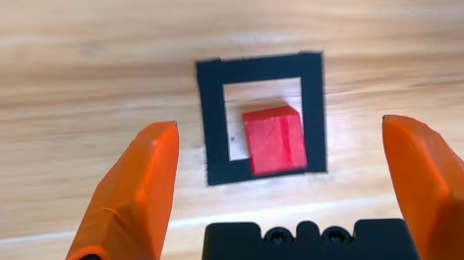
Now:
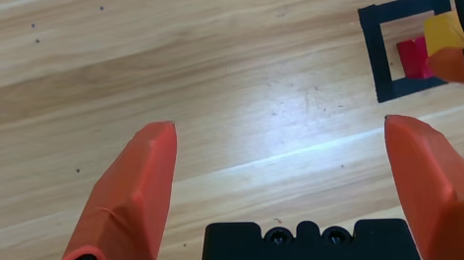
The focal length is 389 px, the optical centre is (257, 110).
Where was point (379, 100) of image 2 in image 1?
[210, 183]
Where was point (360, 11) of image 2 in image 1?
[198, 64]
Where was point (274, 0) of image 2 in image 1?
[80, 31]
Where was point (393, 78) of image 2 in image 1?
[232, 158]
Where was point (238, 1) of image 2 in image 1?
[28, 24]
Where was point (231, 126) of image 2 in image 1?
[2, 187]
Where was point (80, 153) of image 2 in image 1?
out of view
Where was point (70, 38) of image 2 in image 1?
out of view
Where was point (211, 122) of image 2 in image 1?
out of view
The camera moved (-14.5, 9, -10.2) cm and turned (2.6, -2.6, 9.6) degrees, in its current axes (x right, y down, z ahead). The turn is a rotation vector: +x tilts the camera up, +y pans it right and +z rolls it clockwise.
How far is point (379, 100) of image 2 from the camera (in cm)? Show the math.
Same point in image 1: (210, 183)
Lens distortion: small
With the camera's turn undone = (210, 183) rotated by (-2.6, 2.6, -9.6) degrees = (242, 206)
Disparity in x = 242 - 379 = -137 px
Pixels from centre = 242 - 257 = -15 px
Depth = (focal length * move right - pixels from centre * move ahead) / disparity = (389 * (-14.5) - (-15) * (-10.2)) / (-137) = (-5640.5 - 153) / (-137) = -5793.5 / (-137) = 42.3 cm
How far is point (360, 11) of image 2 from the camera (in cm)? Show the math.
Same point in image 1: (198, 64)
Lens distortion: small
With the camera's turn undone = (198, 64) rotated by (-2.6, 2.6, -9.6) degrees = (211, 91)
Disparity in x = 211 - 360 = -149 px
Pixels from centre = 211 - 257 = -46 px
Depth = (focal length * move right - pixels from centre * move ahead) / disparity = (389 * (-14.5) - (-46) * (-10.2)) / (-149) = (-5640.5 - 469.2) / (-149) = -6109.7 / (-149) = 41.0 cm
